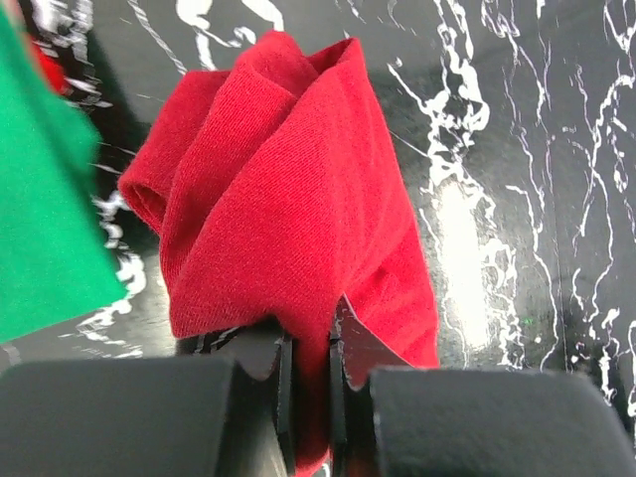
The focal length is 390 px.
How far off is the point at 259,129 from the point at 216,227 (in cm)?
3.5

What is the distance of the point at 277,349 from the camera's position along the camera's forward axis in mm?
83

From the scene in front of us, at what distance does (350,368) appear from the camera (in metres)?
0.07

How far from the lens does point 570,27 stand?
0.31 metres

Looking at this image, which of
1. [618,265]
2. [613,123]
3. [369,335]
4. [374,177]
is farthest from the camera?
[618,265]

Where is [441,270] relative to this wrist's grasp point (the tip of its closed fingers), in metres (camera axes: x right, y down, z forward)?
(0.103, 0.004, 0.171)

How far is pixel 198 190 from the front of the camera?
111mm

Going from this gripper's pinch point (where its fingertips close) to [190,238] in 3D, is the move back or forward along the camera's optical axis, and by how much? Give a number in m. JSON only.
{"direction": "back", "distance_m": 0.036}

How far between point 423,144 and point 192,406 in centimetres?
29.2

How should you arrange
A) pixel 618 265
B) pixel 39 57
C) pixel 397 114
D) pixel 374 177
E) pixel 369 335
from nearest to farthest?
1. pixel 369 335
2. pixel 374 177
3. pixel 39 57
4. pixel 397 114
5. pixel 618 265

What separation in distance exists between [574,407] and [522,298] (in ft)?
1.15

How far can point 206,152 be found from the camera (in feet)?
0.36

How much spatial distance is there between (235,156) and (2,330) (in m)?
0.16

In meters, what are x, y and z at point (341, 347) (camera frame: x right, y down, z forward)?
(0.005, 0.024, 0.087)

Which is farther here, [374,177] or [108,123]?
[108,123]

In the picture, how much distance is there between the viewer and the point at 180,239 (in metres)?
0.11

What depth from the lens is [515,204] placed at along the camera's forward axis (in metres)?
0.33

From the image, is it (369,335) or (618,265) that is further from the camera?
(618,265)

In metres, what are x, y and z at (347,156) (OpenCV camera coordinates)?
(0.009, -0.028, 0.127)

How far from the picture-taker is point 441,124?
11.80 inches

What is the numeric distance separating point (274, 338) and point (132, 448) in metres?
0.06

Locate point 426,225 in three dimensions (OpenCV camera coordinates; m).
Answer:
(0.086, -0.014, 0.311)

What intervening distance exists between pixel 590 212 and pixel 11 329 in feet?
1.40

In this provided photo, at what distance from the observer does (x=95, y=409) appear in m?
0.03

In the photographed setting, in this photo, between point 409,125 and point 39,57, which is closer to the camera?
point 39,57

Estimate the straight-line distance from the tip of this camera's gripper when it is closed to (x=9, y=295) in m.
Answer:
0.14

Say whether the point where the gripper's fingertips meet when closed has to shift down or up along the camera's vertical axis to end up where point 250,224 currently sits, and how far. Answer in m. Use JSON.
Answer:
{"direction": "up", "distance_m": 0.024}
